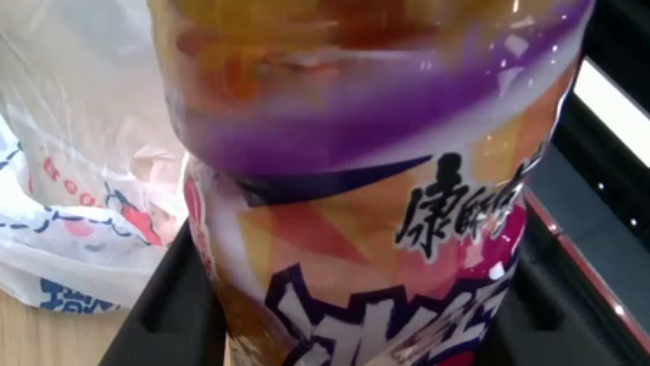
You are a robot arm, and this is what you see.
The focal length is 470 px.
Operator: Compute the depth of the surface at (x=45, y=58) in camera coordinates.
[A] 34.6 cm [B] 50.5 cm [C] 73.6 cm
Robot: A
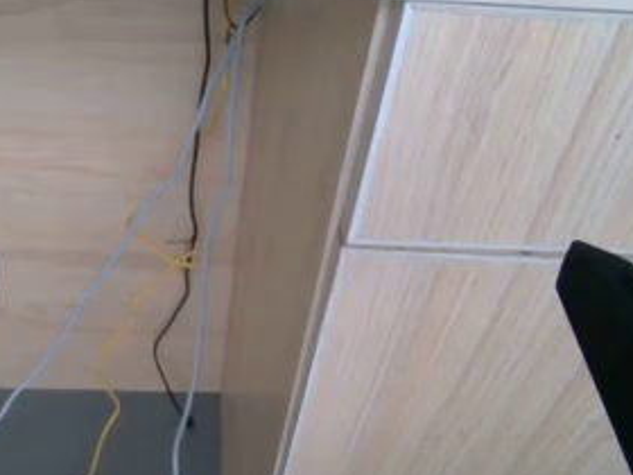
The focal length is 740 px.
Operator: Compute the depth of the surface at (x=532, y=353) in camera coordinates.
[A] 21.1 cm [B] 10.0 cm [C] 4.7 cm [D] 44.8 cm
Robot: D
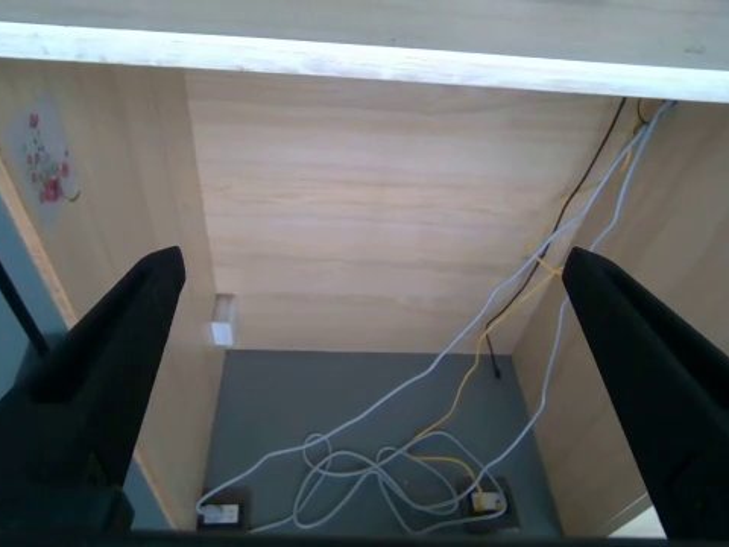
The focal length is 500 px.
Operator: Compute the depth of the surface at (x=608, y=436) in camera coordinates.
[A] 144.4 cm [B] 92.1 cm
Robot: B
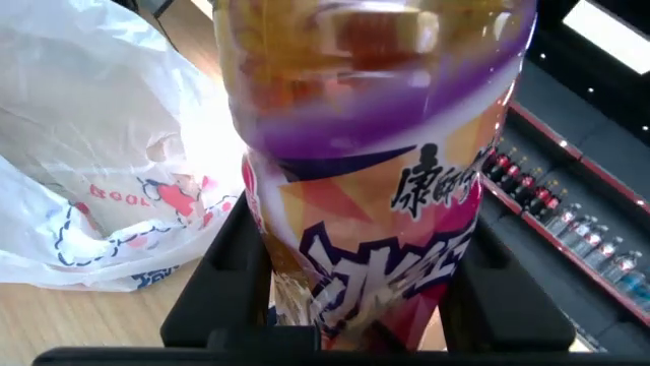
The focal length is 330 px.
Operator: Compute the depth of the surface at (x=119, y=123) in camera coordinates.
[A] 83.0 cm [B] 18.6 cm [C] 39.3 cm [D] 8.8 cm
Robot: C
